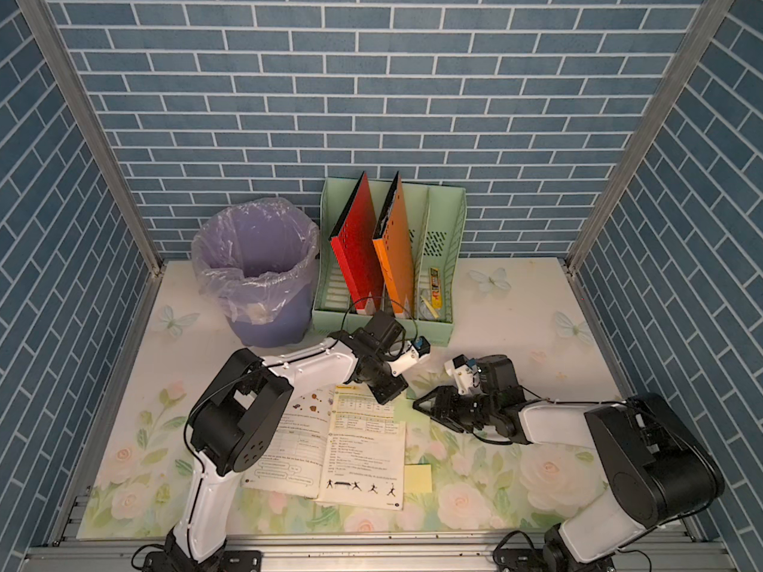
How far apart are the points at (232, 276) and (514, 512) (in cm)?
68.7
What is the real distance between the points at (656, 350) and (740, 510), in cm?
32.0
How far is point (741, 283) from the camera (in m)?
0.746
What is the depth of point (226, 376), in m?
0.553
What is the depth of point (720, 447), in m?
0.784
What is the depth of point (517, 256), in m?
1.273
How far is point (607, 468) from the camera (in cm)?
50.8
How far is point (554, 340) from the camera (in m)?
1.082
